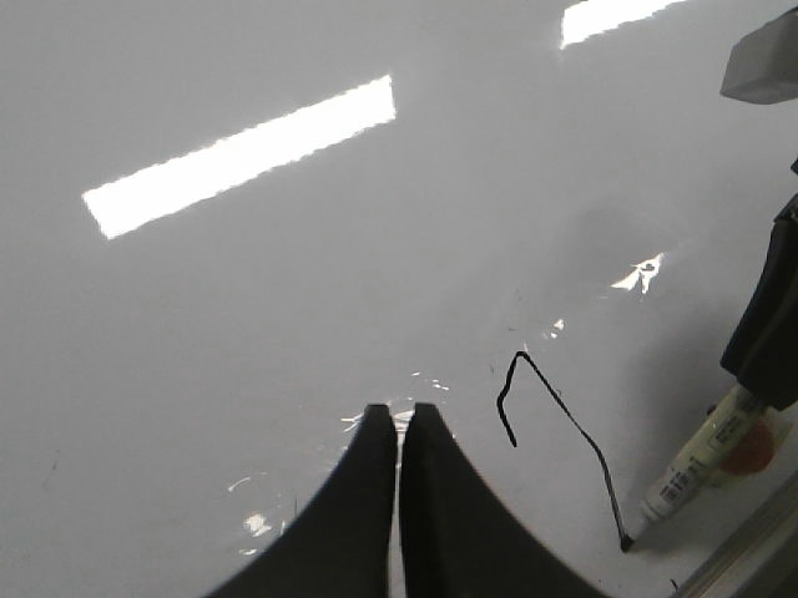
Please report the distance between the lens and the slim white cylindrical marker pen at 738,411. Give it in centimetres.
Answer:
26.4 cm
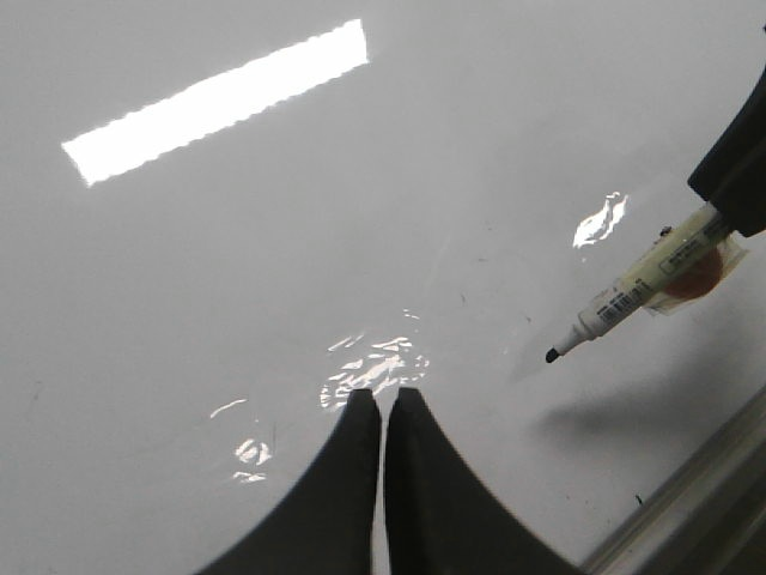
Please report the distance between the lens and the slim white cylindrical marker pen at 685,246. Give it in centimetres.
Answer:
23.1 cm
